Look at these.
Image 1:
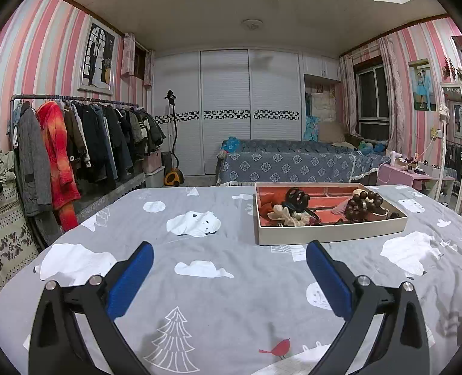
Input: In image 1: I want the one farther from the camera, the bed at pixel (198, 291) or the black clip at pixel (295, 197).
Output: The black clip
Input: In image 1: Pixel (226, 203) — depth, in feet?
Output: 1.5 feet
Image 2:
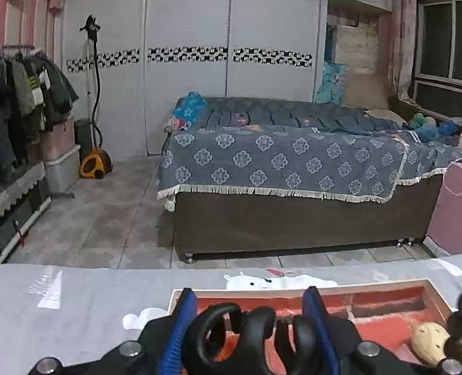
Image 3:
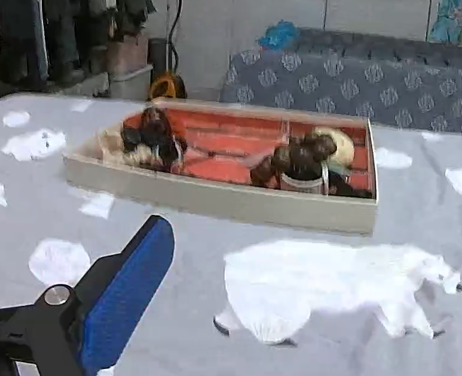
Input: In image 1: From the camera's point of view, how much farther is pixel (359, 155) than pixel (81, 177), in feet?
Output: 0.7 feet
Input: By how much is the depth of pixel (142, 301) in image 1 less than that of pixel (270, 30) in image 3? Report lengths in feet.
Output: 8.8 feet
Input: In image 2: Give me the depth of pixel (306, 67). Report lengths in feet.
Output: 10.3 feet
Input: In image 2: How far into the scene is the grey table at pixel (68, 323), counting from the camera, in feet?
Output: 0.9 feet
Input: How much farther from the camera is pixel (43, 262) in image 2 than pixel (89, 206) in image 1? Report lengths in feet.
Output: 0.8 feet
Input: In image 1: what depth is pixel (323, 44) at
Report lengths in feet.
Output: 8.0 feet
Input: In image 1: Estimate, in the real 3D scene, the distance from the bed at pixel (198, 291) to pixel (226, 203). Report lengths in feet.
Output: 0.9 feet
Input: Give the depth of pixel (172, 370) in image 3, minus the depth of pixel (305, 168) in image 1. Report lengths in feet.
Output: -4.5 feet
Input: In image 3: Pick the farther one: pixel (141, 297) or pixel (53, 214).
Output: Pixel (53, 214)
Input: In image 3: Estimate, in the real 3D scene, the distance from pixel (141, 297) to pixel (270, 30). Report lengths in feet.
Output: 10.1 feet
